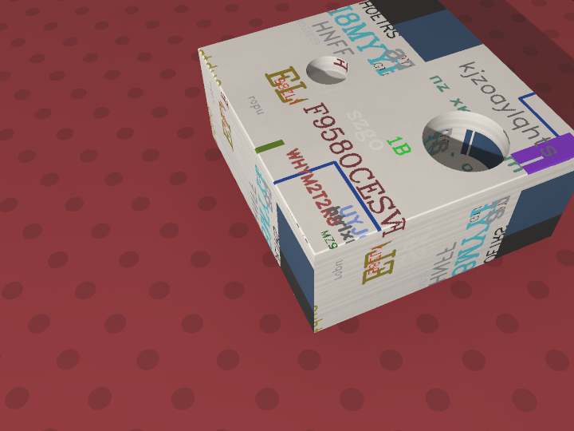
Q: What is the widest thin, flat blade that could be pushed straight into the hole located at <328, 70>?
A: Around 2 centimetres
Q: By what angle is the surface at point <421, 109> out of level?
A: Around 0 deg
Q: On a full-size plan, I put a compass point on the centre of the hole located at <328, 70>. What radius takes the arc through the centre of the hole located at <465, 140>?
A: Around 6 centimetres
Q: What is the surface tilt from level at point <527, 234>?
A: Around 90 deg
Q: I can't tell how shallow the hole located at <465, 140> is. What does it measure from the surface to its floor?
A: Around 2 centimetres
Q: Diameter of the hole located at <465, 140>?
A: Around 3 centimetres
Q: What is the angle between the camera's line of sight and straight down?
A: Around 38 deg
